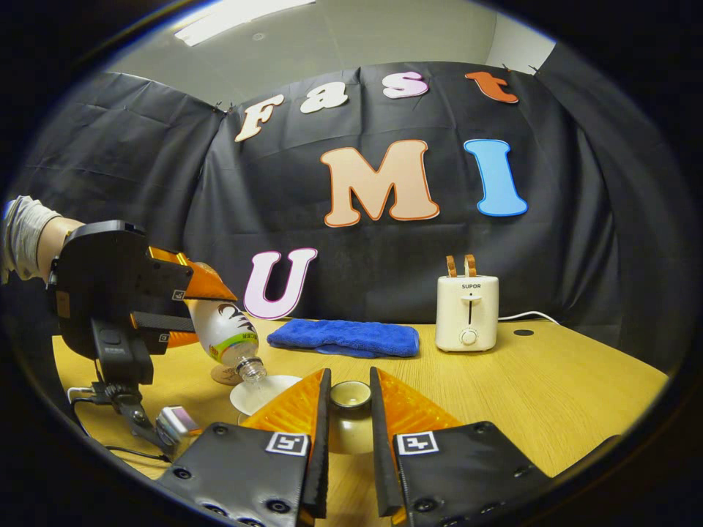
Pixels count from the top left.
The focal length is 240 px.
distance from camera to the point at (348,197)? Use cm. Round it. Tell me briefly.
Maybe 80 cm.
Distance of the point at (363,361) from the lens? Use cm. Round it. Tell me briefly.
Somewhere near 42 cm.
How far is the point at (348,445) from where the picture was taken? Use cm. Round it. Tell me briefly.
Roughly 8 cm from the viewpoint.
How far does the camera sit from the point at (333,249)? Use cm. Round it. Tell me briefly.
Roughly 83 cm.
